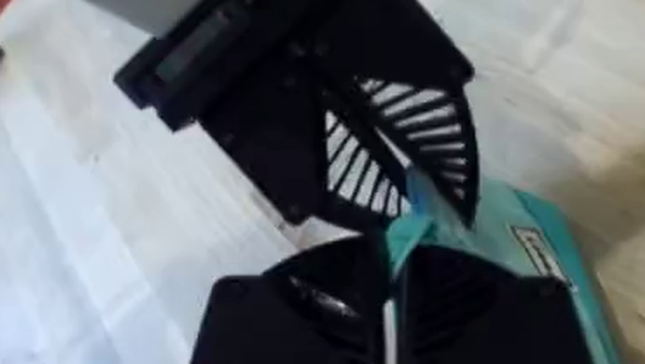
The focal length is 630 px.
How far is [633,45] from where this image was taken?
31.2cm

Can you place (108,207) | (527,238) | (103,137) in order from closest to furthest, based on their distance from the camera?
(527,238), (108,207), (103,137)

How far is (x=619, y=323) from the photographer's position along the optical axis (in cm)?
26.2

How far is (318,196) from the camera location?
23.3cm

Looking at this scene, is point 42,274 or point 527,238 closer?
point 527,238

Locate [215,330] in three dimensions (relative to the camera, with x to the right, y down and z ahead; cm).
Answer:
(-2.3, 3.2, 13.9)

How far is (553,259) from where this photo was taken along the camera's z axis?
25.3 cm

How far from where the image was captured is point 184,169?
0.478 metres

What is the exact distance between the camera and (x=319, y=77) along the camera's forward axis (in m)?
0.226

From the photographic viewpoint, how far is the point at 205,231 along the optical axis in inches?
17.20

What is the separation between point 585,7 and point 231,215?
9.96 inches

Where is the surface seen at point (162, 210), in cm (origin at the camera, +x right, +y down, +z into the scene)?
(-11.5, 2.1, 47.3)

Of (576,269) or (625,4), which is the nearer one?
(576,269)

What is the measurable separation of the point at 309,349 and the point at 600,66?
0.838ft

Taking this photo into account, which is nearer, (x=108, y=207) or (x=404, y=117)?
(x=404, y=117)

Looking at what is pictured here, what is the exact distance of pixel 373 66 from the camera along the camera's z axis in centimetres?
21.7

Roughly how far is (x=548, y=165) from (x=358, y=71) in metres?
0.142

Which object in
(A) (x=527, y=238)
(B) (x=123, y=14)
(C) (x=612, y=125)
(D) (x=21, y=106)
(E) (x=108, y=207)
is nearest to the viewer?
(B) (x=123, y=14)

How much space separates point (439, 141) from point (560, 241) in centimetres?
7.9

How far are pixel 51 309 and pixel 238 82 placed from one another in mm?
352

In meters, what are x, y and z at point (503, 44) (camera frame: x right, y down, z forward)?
(0.105, -0.080, 0.360)

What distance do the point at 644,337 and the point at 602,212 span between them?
0.198 feet

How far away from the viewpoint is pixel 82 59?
64.0 cm
